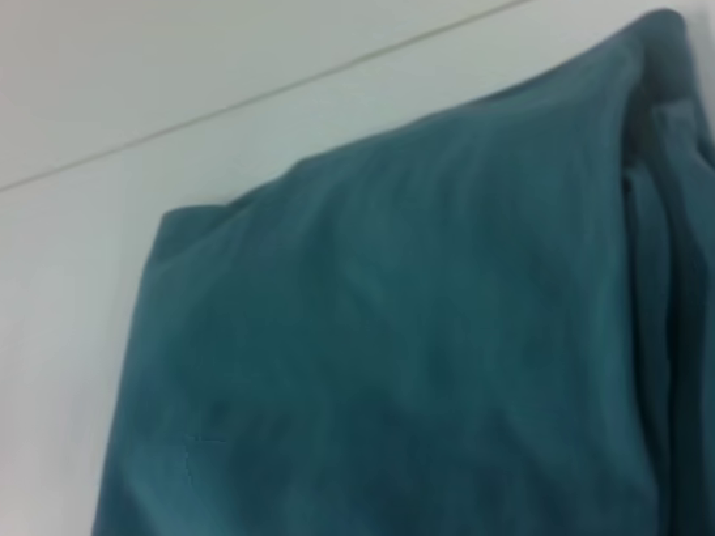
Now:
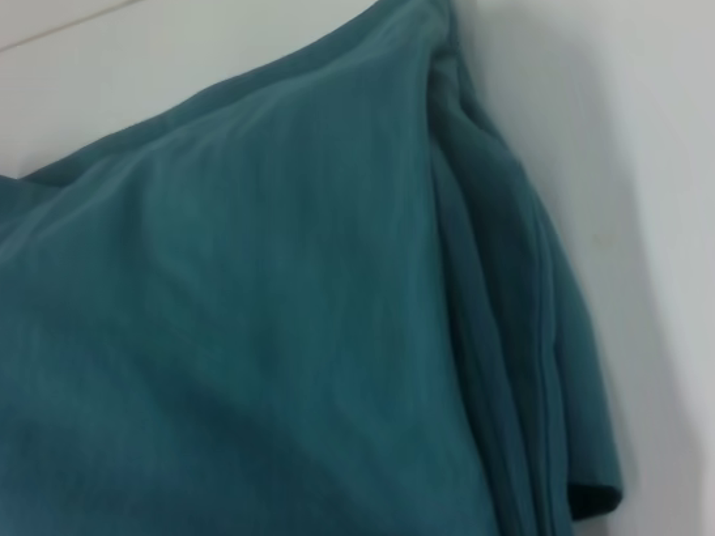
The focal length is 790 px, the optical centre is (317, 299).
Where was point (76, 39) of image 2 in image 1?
[303, 98]
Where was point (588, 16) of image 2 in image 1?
out of view
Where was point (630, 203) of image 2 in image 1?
out of view
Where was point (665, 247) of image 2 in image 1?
out of view
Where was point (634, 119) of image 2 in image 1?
out of view
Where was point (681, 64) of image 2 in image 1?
out of view
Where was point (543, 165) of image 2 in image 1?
out of view
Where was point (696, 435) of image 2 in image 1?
out of view
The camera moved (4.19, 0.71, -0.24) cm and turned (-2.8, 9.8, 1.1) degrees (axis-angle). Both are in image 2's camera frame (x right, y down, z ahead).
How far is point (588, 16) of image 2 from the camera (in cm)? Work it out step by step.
Match in image 1: out of view, so can't triangulate
Depth: about 26.1 cm
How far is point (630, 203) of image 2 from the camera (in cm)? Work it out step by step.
Match in image 1: out of view, so can't triangulate
Depth: about 23.9 cm
